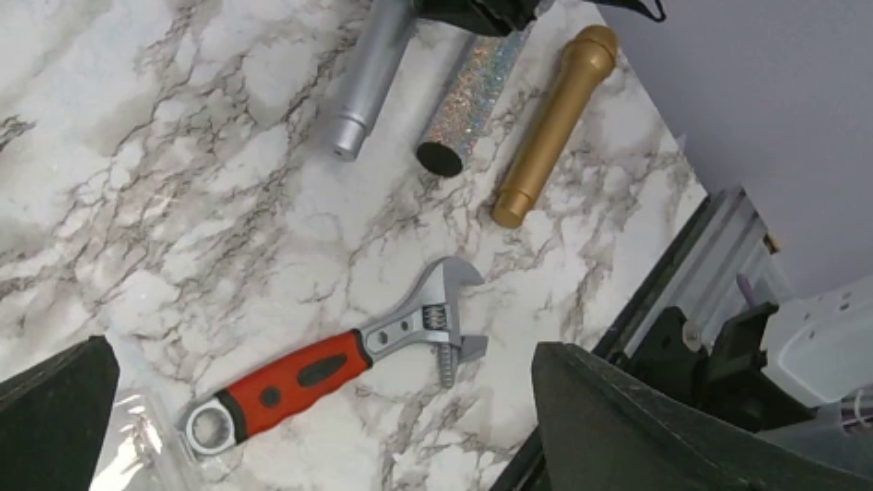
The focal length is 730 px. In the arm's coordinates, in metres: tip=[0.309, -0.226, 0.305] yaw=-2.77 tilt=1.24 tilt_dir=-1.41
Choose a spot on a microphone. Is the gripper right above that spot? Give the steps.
Microphone: at (382, 78)
Where the gripper would land: (61, 446)
Offset right in the image ≈ 0.156 m
Offset up in the image ≈ 0.235 m
Image right, in the arm's axes = (cos(yaw), sin(yaw)) = (cos(-2.77), sin(-2.77)) = (-0.932, -0.363)
Image up, in the arm's axes = (-sin(yaw), cos(yaw)) = (0.363, -0.932)
Move = offset right × image right + offset up × image up = 0.156 × (-0.932, -0.363) + 0.235 × (0.363, -0.932) = (-0.060, -0.276) m
Target = tip + move = (0.309, -0.226) + (-0.060, -0.276) = (0.249, -0.502) m
Distance to move = √((-0.060)² + (-0.276)²) = 0.282 m
Lined up (within 0.02 m)? 0.282 ≥ 0.02, so no
